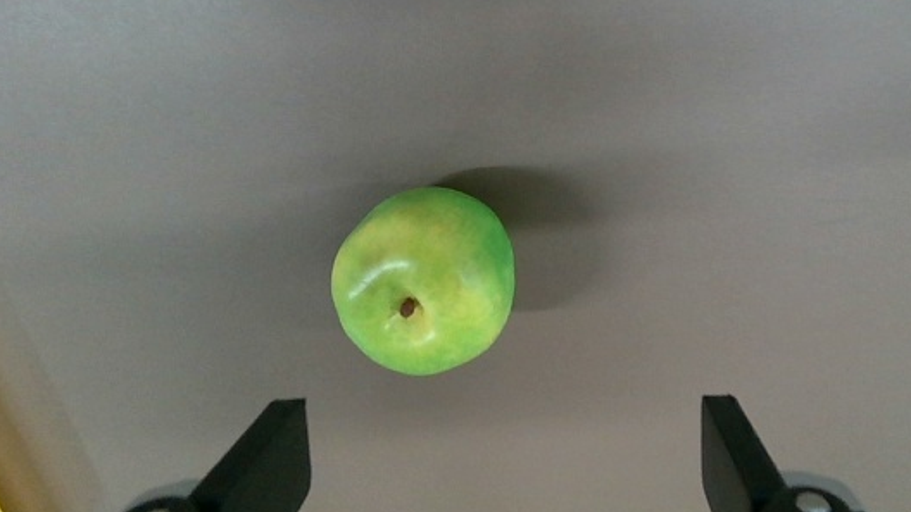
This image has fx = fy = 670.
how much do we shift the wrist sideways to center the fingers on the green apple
Left by 1.6 in.
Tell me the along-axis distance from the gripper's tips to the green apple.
4.5 in.
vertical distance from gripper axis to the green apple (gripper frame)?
Up by 0.1 in.
